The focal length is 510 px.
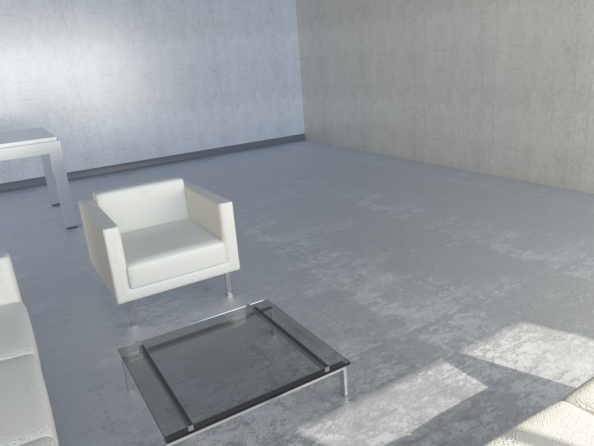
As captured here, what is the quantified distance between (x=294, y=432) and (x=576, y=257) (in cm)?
236

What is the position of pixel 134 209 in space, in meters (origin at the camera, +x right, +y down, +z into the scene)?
(-1.06, -0.08, 3.35)

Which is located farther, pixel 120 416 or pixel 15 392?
pixel 120 416

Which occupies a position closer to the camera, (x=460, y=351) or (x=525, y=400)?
(x=525, y=400)

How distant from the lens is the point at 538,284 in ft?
9.98

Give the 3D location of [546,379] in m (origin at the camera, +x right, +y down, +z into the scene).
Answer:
(1.07, 0.67, 2.20)

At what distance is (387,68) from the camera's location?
6588 mm

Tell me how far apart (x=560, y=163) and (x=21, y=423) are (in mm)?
4819

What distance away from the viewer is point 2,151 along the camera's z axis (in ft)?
14.4

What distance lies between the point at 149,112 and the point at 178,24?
1.29m

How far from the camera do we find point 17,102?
6.42 m

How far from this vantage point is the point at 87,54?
6703 mm

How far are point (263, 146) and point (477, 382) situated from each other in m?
6.54

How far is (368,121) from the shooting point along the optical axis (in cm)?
717

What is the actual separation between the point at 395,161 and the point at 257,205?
7.47 feet

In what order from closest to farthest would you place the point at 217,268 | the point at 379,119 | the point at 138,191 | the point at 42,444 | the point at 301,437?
the point at 42,444 → the point at 301,437 → the point at 217,268 → the point at 138,191 → the point at 379,119

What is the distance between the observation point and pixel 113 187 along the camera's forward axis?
3344 millimetres

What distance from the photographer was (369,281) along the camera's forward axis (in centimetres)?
325

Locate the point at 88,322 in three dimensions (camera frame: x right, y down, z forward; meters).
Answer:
(-1.22, 0.58, 3.01)

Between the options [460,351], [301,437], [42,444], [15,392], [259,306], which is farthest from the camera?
[259,306]

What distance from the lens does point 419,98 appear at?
6228 mm

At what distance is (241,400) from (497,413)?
1.00 meters

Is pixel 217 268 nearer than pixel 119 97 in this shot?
Yes
